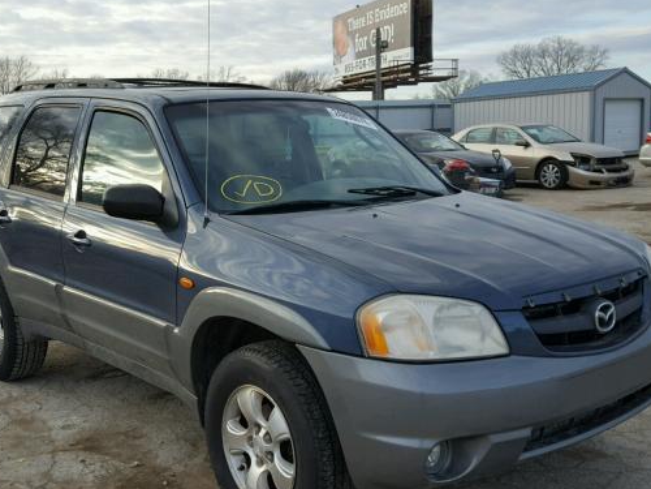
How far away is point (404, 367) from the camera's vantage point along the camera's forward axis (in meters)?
2.65

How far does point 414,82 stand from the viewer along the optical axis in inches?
2004

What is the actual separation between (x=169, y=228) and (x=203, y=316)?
0.47 m

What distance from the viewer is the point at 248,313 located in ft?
9.83

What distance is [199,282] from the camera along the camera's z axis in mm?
3243

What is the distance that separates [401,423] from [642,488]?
1.47 m

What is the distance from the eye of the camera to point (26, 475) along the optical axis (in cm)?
375

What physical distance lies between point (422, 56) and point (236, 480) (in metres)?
46.7

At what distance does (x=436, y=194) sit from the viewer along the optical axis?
412cm

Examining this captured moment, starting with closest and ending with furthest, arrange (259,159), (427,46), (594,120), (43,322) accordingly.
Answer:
(259,159)
(43,322)
(594,120)
(427,46)

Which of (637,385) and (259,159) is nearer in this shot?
(637,385)

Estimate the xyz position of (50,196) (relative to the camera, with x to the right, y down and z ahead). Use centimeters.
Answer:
(-144, -25, 433)

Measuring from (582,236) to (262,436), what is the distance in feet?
5.07

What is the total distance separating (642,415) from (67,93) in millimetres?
3513

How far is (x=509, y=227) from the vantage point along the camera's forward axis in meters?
3.48

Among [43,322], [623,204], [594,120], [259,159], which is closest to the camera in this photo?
[259,159]

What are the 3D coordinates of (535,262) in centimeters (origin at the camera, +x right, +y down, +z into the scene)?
(76, 7, 302)

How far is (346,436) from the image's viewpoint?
8.91 ft

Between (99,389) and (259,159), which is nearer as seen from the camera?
(259,159)

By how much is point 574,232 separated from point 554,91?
26.1m

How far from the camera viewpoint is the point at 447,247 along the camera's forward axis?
310 centimetres

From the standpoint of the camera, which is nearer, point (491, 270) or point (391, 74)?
point (491, 270)

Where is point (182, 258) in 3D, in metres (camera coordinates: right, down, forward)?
(-0.58, 0.06, 3.37)
